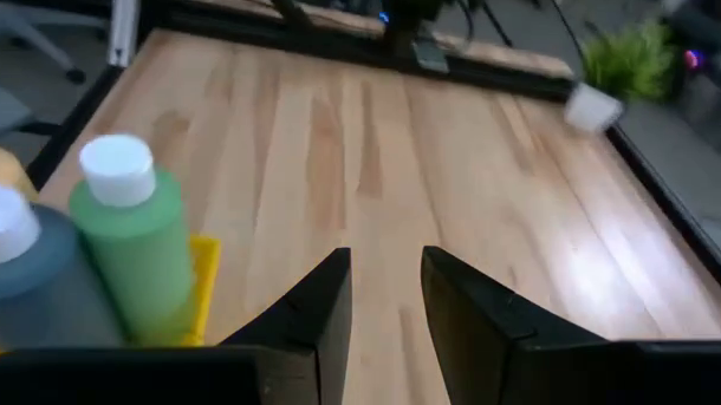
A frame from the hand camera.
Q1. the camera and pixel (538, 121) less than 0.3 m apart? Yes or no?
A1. No.

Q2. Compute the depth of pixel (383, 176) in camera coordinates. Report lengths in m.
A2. About 0.450 m.

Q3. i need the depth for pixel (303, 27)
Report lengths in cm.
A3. About 56.6 cm.

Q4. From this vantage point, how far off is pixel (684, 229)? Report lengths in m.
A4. About 0.504 m.

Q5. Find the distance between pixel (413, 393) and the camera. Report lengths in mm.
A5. About 310 mm.

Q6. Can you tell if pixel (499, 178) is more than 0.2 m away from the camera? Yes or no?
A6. Yes.

